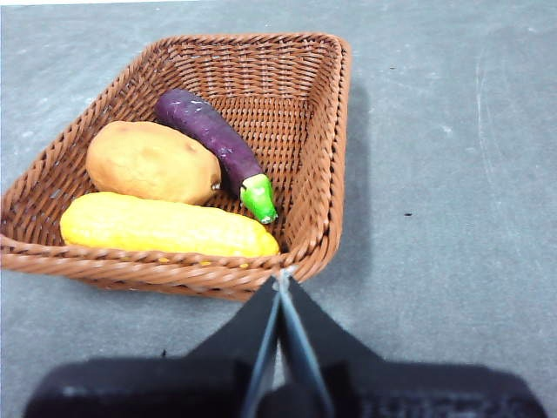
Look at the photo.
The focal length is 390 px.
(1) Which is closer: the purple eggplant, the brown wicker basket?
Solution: the purple eggplant
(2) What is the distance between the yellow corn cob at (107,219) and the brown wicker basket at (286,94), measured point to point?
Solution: around 23.5 centimetres
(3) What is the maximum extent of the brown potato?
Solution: around 8.5 centimetres
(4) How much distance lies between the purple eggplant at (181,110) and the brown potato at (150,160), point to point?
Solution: around 8.1 centimetres
